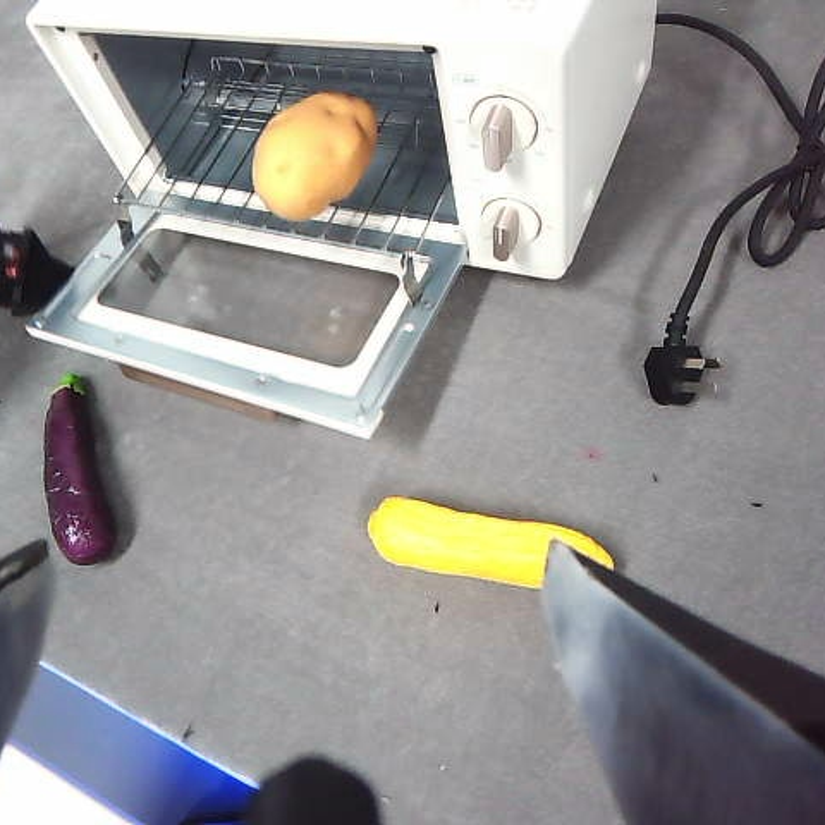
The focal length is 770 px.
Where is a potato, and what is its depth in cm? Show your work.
Location: (315, 150)
Endpoints: (256, 188), (374, 117)
Apparent span = sqrt((374 - 256)^2 + (188 - 117)^2) = 138 px
Physical span: about 8.3 cm
Depth = focal length * physical span / apparent span = 770 * 8.3 / 138 = 46.3 cm
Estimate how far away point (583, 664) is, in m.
0.116
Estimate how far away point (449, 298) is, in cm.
56.4
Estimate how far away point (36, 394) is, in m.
0.624
